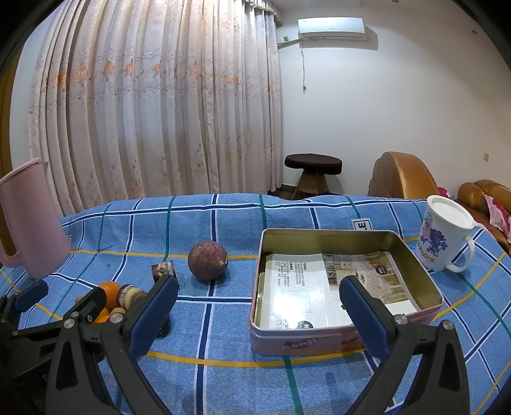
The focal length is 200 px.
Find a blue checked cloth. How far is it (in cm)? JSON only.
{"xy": [204, 368], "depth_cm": 13.2}
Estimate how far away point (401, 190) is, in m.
0.899
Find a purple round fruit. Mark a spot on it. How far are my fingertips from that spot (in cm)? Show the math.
Where the fingertips would meet: pixel (259, 274), depth: about 12.9 cm
Purple round fruit: pixel (208, 260), depth: about 22.0 cm
Ahead = object depth - fingertip depth = 22.0 - 12.9 = 9.1 cm
Right of the fingertips: about -5.8 cm
Down from the fingertips: about 1.0 cm
Total distance = sqrt(ahead^2 + right^2 + down^2) = sqrt(9.1^2 + (-5.8)^2 + 1.0^2) = 10.8 cm
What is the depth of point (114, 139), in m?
0.737
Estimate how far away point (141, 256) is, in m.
0.268
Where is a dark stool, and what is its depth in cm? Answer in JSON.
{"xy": [316, 166], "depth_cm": 179.1}
